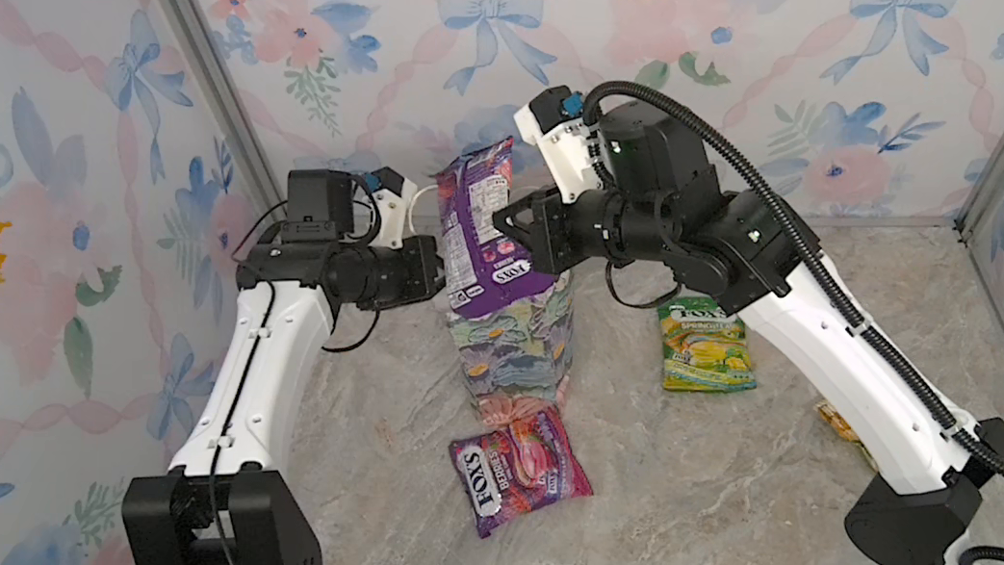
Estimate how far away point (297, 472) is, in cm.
94.3
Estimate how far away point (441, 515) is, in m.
0.907
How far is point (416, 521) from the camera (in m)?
0.904
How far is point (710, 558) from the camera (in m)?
0.874
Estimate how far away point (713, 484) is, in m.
0.935
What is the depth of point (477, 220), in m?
0.697
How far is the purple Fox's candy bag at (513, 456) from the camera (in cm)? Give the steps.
Opposite edges: (461, 476), (565, 436)
True size ≈ 14.2 cm
Size in the image = √((565 - 461)² + (476 - 436)²) = 111 px
Focal length ≈ 720 px
Distance = focal length × true size / size in the image = 720 × 14.2 / 111 = 92.1 cm
